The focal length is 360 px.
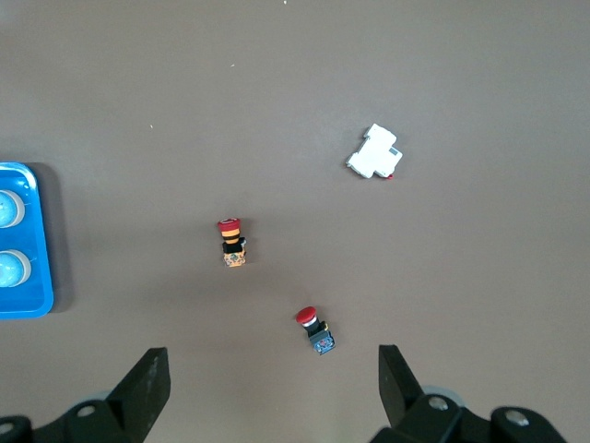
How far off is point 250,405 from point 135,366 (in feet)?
1.989

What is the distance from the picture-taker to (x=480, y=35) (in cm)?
56.6

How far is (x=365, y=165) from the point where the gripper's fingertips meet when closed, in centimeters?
44.3

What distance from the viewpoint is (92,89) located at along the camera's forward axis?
0.580m

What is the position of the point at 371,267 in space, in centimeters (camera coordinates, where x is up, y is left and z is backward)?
(-7.7, -13.1, -62.3)

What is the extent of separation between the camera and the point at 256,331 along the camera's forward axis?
64.1cm

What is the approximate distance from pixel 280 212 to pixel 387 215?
183mm

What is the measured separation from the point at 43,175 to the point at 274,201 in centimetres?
39.4

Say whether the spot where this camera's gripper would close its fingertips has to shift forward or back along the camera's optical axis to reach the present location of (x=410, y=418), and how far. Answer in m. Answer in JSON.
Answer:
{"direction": "back", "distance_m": 0.065}

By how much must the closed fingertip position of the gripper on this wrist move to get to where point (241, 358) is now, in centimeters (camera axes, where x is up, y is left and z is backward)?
(-18.7, 9.1, -48.5)

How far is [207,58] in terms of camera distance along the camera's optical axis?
0.572m

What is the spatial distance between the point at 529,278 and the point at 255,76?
586mm

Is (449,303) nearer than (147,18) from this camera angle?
No

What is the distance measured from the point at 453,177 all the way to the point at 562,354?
1.281ft

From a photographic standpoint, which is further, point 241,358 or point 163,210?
point 241,358

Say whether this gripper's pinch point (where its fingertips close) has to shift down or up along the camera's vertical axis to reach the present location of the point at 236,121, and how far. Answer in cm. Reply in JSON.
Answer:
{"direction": "up", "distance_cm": 22.7}

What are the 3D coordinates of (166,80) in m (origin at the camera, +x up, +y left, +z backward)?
(0.231, 0.213, -0.578)

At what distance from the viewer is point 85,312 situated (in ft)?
2.088

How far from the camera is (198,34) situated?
56.7 cm

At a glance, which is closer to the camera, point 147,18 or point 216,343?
point 147,18

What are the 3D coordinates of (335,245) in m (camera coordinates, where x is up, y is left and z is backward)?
(-0.038, -0.066, -0.617)

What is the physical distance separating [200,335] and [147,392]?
1.799ft

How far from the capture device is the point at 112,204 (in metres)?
0.608

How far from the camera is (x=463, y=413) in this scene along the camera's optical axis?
101 millimetres

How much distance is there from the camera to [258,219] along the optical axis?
0.611m
